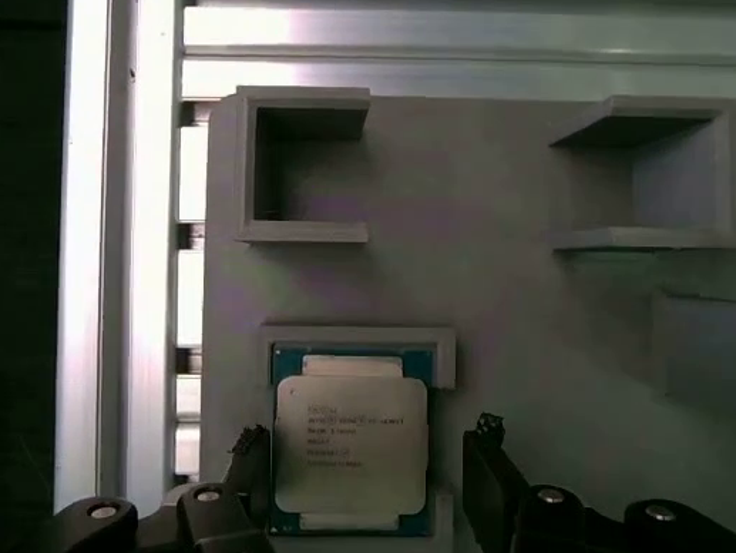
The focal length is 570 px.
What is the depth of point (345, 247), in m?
0.18
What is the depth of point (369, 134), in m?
0.18
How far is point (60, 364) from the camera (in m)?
0.18
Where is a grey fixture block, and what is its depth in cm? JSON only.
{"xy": [649, 163], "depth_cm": 16.8}
